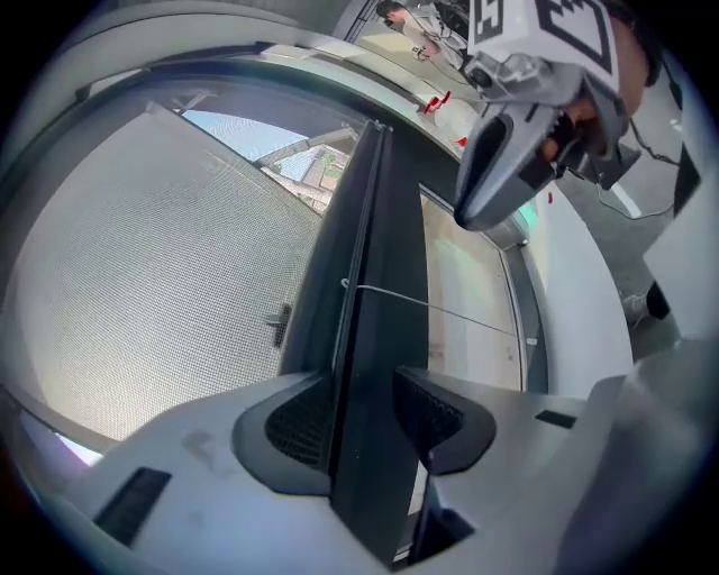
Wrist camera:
Seen from the camera, the point at <379, 331> lies at a depth of 12 cm.
The point at <285, 222> appears at a camera distance of 51 cm.
Looking through the camera, the point at <490, 151> is about 10 cm away.
From where the picture was taken, the point at <411, 315> is about 14 cm away.
Along the camera's viewing axis, the point at <261, 336> is 39 cm out.
Along the camera's viewing axis, the point at <487, 226> is 12 cm out.
Seen from the camera, the point at <262, 178> lies at a depth of 43 cm.
